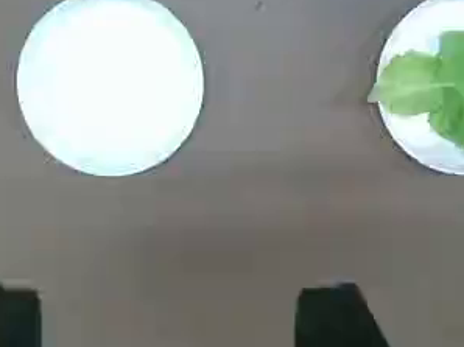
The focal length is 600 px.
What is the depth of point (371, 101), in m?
0.602
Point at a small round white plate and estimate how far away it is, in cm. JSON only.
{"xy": [109, 84], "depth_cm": 60.4}
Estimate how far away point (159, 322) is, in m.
0.638
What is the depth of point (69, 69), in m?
0.599
